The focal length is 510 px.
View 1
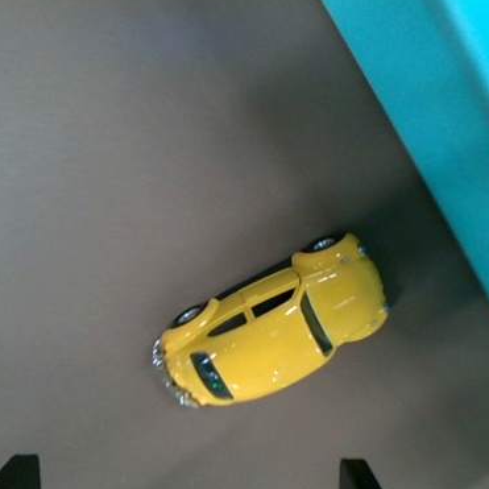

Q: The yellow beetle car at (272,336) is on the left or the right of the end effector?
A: Confirmed: right.
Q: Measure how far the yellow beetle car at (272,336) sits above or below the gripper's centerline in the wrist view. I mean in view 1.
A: A correction of 0.032m up.
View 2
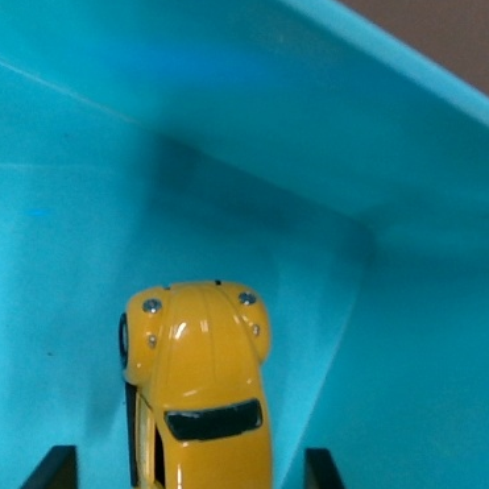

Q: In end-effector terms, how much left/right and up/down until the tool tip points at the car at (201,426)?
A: The move is 0.003m right and 0.018m up.
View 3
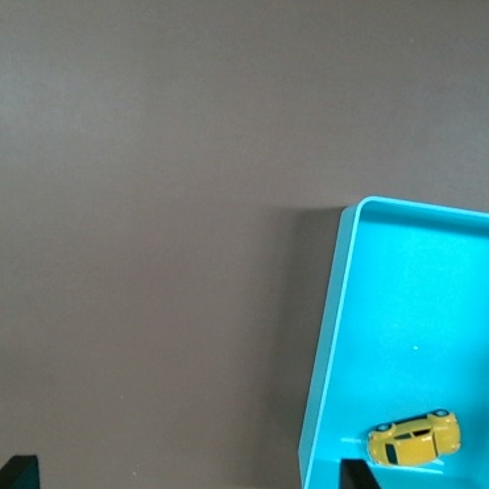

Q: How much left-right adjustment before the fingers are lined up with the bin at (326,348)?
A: 0.112m right to line up with the bin at (326,348).
